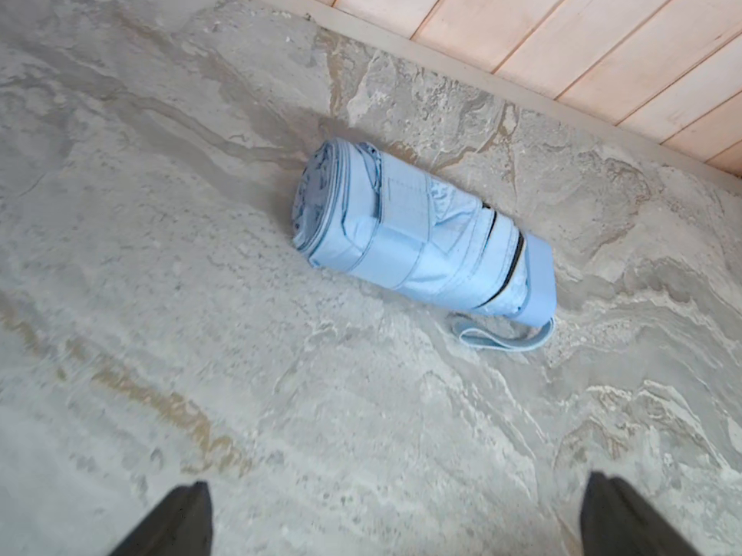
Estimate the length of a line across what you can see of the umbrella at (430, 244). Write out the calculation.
True span ~ 6.0 cm
Edges: (405, 296), (459, 189)
Span in the image = sqrt((459 - 405)**2 + (296 - 189)**2) = 120 px
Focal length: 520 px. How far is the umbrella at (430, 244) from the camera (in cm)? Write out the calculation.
Depth = focal length * true span / span in the image = 520 * 6.0 / 120 = 26.0 cm
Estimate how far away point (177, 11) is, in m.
0.28
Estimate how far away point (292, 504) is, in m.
0.22
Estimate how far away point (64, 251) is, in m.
0.21
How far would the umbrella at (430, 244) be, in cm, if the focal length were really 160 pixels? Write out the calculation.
Depth = focal length * true span / span in the image = 160 * 6.0 / 120 = 8.0 cm
